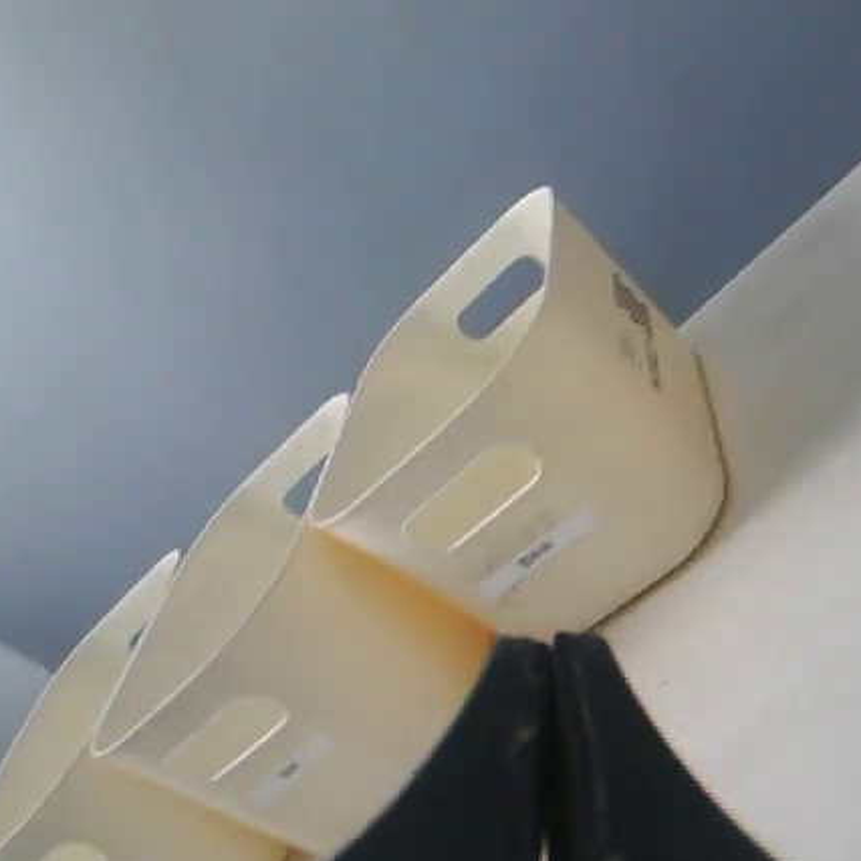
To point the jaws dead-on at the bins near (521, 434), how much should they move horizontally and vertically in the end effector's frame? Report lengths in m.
left: 0.012 m, down: 0.079 m
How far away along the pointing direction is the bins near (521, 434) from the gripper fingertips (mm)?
314 mm
